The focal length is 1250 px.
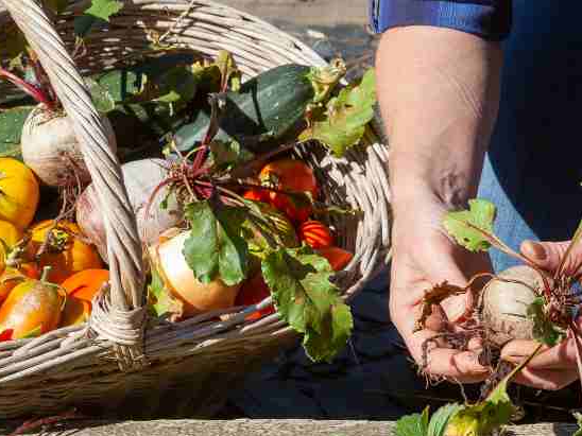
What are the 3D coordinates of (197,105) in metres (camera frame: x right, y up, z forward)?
(-0.19, 0.22, 2.49)

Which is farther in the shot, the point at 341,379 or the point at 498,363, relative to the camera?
the point at 341,379

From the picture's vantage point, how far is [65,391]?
188cm

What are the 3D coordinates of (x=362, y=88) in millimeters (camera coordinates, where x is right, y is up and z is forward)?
(128, 231, 2219)

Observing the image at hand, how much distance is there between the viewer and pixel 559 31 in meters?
2.30

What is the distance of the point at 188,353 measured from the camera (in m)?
1.88

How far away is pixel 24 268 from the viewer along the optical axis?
216 centimetres

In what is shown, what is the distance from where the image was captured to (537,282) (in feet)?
5.35

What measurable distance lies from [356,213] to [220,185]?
0.98 feet

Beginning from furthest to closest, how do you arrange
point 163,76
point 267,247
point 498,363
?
point 163,76
point 267,247
point 498,363

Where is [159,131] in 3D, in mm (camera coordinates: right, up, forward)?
(-256, 171, 2459)

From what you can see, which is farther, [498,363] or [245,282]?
[245,282]

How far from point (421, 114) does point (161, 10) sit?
872 mm

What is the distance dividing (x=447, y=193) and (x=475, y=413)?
0.43 metres

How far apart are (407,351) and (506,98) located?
56cm

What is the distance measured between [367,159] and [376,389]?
46cm

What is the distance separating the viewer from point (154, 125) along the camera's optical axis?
2.46 metres

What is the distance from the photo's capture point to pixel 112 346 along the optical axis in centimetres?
180

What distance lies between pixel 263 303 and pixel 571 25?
0.85m

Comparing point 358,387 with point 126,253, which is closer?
point 126,253

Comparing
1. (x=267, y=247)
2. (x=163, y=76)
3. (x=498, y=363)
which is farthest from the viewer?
(x=163, y=76)

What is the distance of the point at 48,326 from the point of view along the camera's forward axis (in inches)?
77.7

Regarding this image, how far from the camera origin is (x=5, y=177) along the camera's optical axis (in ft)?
7.65
